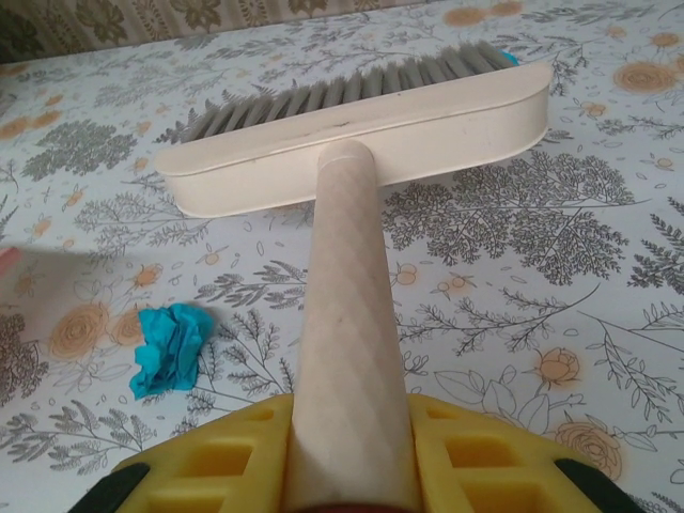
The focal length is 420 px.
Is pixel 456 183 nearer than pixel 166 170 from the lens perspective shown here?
No

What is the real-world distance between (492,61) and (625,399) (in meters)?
0.16

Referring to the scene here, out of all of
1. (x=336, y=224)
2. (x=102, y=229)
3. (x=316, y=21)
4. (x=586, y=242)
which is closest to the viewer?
(x=336, y=224)

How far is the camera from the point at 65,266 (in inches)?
12.30

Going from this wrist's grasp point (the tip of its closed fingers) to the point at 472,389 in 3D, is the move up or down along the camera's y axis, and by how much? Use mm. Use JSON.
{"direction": "down", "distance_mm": 30}

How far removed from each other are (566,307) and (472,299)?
0.05 m

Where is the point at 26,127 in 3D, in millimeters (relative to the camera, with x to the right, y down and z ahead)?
(-350, -141, 453)

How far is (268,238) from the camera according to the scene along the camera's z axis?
29.0 cm

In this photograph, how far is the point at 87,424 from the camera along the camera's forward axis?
234mm

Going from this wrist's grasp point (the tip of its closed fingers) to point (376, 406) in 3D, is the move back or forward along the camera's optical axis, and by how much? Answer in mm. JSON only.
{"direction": "back", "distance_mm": 19}

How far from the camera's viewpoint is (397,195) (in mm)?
291

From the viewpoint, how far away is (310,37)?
17.68 inches

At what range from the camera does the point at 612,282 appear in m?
0.22

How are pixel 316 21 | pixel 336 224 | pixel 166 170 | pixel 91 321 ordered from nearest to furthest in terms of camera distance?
pixel 336 224 → pixel 166 170 → pixel 91 321 → pixel 316 21

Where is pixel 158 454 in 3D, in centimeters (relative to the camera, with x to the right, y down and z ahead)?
(-3.2, 3.4, 7.1)

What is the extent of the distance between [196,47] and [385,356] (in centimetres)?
51.8

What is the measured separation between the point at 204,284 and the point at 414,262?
138 mm

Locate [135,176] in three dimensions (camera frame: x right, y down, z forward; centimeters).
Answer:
(-18.3, -6.9, 36.2)

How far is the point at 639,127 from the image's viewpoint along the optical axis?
0.28m

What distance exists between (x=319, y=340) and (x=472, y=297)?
0.17 m

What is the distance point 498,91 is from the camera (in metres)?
0.14

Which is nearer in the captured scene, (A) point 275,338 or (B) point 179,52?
(A) point 275,338

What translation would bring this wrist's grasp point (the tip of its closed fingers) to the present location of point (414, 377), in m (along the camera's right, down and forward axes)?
(0.034, 0.027, 0.121)

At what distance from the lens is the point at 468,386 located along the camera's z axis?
207 mm

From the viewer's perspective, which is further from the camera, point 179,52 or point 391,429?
point 179,52

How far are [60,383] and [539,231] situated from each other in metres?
0.31

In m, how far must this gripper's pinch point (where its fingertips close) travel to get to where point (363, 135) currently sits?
0.09
